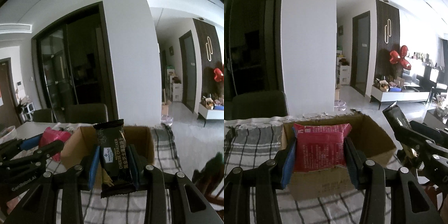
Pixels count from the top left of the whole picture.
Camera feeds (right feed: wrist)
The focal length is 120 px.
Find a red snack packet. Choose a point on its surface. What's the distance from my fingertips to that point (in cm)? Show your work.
Where the fingertips would meet: at (319, 141), depth ≈ 13.1 cm
Red snack packet: at (320, 146), depth ≈ 10.7 cm
Forward = object depth - fingertip depth = 10.7 - 13.1 = -2.4 cm
Right of the fingertips ≈ 0.1 cm
Down from the fingertips ≈ -0.1 cm
Distance = √(forward² + right² + down²) = √((-2.4)² + 0.1² + (-0.1)²) = 2.4 cm
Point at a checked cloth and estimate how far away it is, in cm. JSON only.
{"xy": [249, 143], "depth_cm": 41.4}
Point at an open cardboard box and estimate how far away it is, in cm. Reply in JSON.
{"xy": [376, 133], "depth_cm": 28.2}
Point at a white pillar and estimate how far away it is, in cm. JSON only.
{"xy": [308, 45], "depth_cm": 112.3}
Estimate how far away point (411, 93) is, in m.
2.135
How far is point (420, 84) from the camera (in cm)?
243.0
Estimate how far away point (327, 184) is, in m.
0.202
